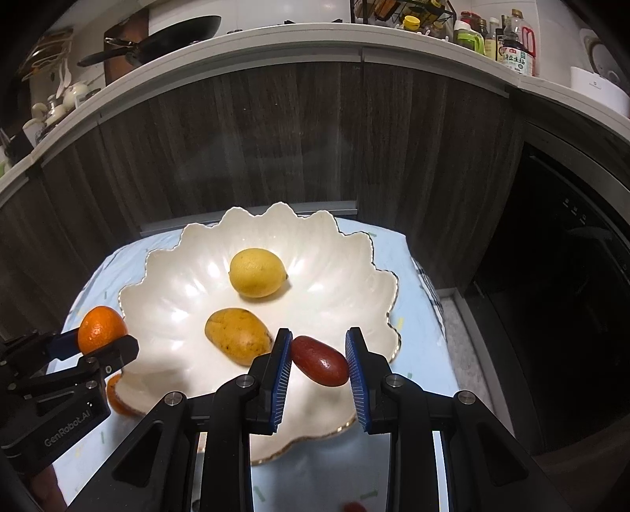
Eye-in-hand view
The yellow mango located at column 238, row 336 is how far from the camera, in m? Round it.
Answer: It's roughly 0.20 meters from the lens.
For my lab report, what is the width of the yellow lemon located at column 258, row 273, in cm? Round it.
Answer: I'd say 6 centimeters.
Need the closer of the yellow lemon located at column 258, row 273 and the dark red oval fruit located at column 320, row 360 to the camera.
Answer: Looks like the dark red oval fruit.
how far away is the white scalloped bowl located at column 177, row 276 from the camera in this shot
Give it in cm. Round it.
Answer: The white scalloped bowl located at column 177, row 276 sits about 27 centimeters away.
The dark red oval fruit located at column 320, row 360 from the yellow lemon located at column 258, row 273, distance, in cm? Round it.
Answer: Straight line: 16 centimeters.
